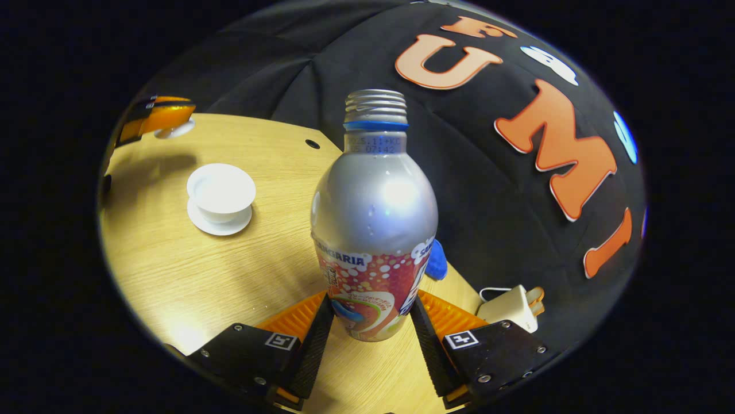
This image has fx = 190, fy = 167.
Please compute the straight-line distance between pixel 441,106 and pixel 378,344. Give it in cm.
66.3cm.
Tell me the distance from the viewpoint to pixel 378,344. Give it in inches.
8.4in.
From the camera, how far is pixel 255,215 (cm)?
25.9cm.
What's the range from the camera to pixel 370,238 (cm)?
7.4cm.
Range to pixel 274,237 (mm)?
256mm.
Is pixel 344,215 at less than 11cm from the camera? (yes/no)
Yes.
